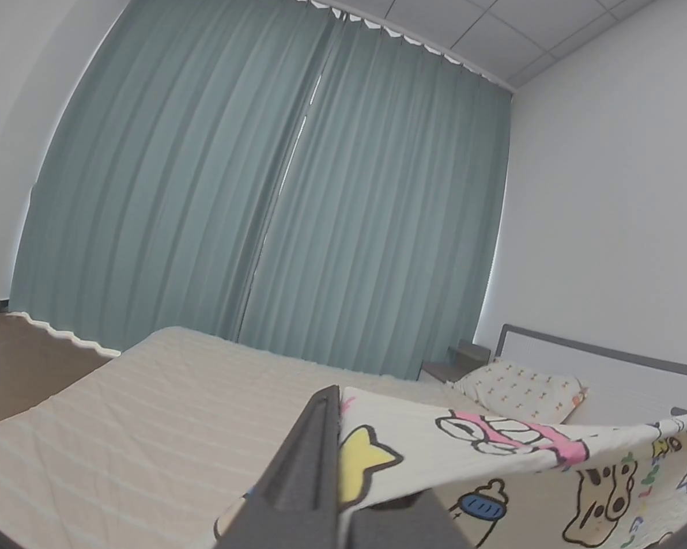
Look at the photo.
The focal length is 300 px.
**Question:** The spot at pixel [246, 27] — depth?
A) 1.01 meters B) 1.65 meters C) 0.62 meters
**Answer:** B

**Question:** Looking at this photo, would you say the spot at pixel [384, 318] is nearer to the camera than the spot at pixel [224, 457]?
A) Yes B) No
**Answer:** B

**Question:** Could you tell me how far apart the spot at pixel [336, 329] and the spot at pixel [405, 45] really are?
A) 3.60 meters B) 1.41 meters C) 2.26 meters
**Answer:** C

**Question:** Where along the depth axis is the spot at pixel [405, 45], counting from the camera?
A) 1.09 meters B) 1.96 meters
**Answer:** B

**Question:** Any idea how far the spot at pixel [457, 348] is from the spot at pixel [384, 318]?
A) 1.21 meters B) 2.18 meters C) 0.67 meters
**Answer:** C

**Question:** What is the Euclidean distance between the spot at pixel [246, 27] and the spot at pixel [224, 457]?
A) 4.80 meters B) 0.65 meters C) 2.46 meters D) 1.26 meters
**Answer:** C

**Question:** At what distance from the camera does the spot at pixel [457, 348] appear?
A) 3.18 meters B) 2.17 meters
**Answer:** B

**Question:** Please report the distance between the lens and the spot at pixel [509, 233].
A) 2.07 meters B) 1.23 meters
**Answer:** A

